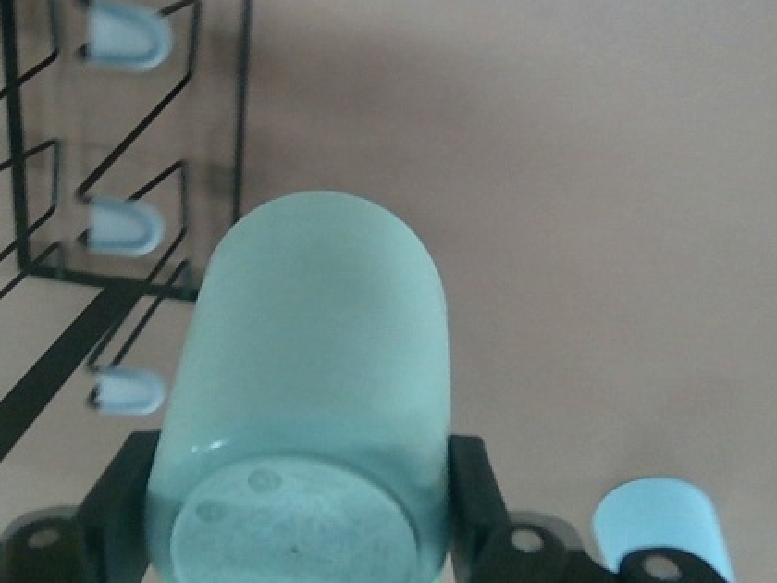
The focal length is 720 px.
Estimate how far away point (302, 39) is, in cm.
36.8
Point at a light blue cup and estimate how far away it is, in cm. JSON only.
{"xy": [298, 487], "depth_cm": 11.9}
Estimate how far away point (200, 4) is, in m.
0.37
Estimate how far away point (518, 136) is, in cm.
37.6
